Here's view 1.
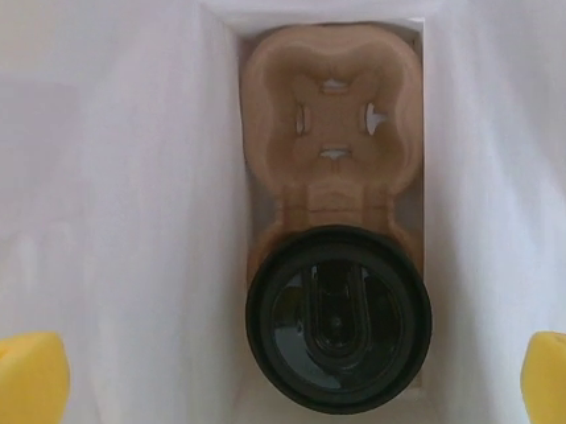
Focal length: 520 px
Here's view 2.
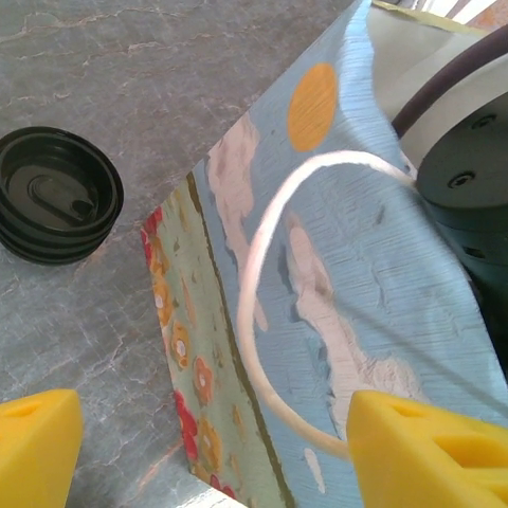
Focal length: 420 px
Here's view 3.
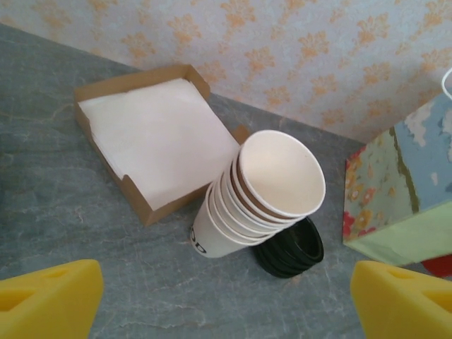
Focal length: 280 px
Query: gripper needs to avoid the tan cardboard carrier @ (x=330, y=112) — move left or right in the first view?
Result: left
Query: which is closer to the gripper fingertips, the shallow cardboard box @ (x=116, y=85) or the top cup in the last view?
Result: top cup
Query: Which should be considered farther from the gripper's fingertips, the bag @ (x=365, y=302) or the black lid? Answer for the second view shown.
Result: black lid
